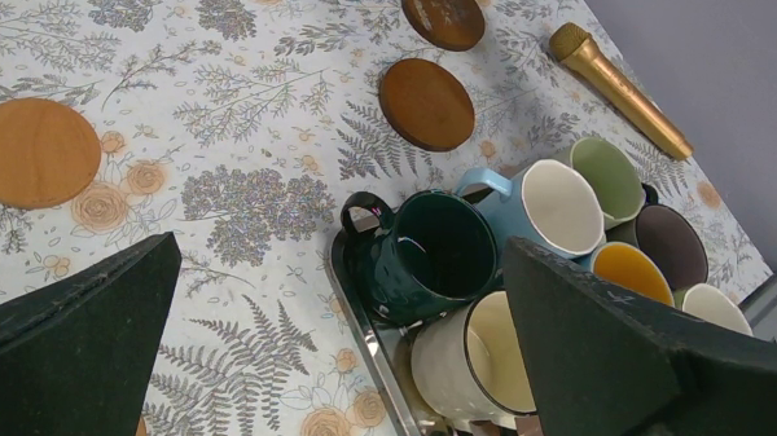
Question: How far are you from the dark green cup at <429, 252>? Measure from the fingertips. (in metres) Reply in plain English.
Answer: About 0.346 meters.

